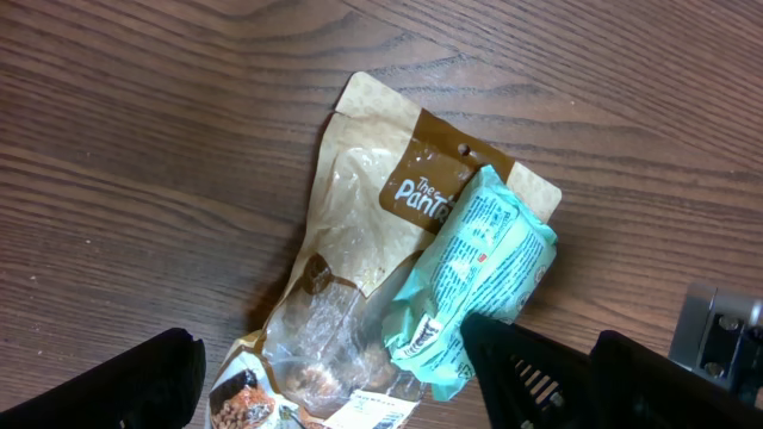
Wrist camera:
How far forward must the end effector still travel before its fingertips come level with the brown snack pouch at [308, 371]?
Approx. 8.7 centimetres
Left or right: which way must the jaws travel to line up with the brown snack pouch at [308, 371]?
Left
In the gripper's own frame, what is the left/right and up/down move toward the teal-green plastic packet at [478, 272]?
Right by 5.3 centimetres, down by 4.9 centimetres
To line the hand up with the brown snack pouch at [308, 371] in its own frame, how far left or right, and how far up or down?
Left by 4.2 centimetres, down by 10.3 centimetres
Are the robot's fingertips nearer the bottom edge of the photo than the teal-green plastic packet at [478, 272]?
Yes
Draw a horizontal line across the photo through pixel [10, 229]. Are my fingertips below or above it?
Below
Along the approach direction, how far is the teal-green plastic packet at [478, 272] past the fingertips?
Approx. 10.6 centimetres
